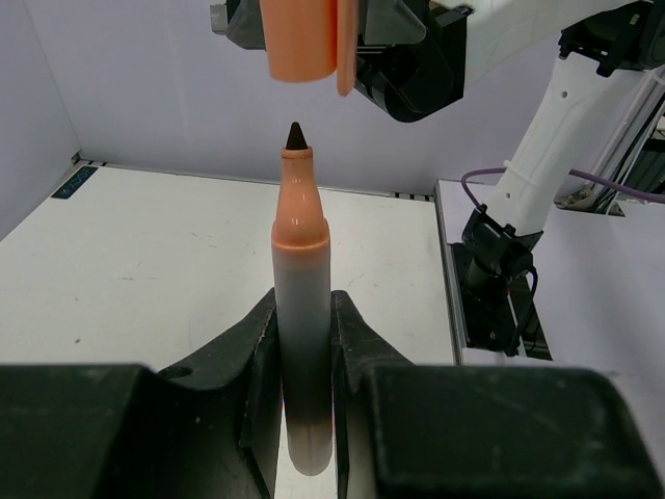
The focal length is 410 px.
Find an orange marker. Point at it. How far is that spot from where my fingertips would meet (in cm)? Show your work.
Where the fingertips would meet: at (309, 299), depth ~ 14.9 cm
Orange marker: at (301, 234), depth ~ 10.0 cm
Ahead = object depth - fingertip depth = 10.0 - 14.9 = -4.9 cm
Right of the fingertips ~ 0.0 cm
Down from the fingertips ~ -2.1 cm
Distance = sqrt(ahead**2 + right**2 + down**2) = sqrt((-4.9)**2 + 0.0**2 + (-2.1)**2) = 5.3 cm
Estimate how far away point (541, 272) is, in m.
0.65
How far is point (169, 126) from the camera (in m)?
0.79
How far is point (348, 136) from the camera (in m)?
0.77
